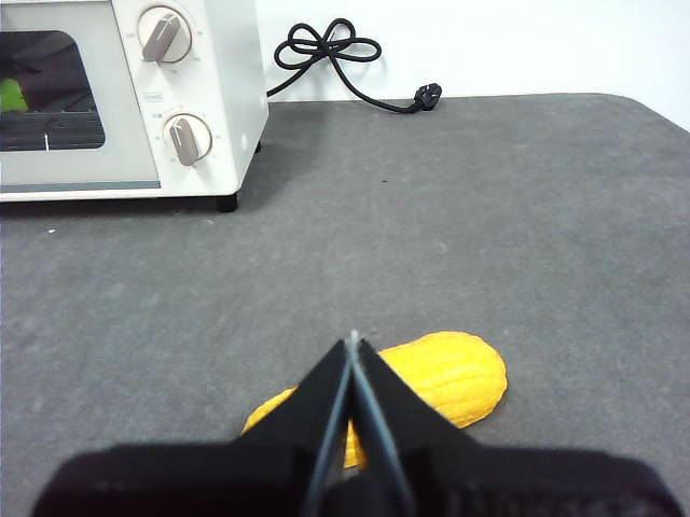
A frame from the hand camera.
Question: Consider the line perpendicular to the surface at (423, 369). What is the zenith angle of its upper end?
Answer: 7°

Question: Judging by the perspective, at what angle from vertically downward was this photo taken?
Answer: 56°

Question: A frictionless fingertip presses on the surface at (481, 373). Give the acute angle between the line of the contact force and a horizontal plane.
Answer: 59°

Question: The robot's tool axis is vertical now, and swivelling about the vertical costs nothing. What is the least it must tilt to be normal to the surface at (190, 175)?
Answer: 84°

